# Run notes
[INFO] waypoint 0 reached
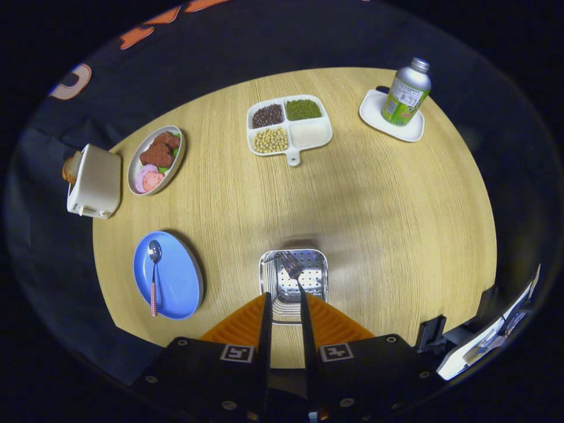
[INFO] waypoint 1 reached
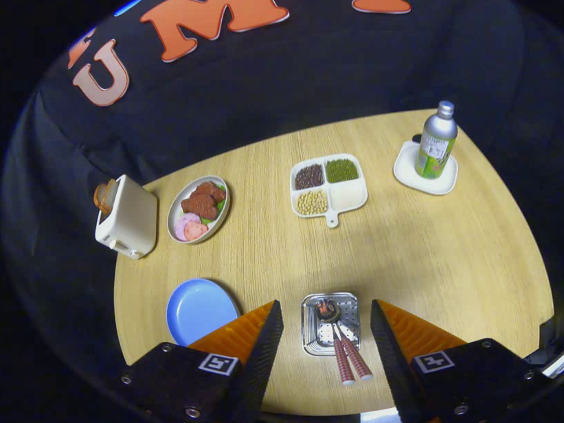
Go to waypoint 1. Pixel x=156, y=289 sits 491 mm from the camera.
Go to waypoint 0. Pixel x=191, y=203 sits 353 mm from the camera.
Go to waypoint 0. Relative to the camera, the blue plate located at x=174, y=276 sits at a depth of 323 mm.
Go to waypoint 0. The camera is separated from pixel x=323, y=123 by 313 mm.
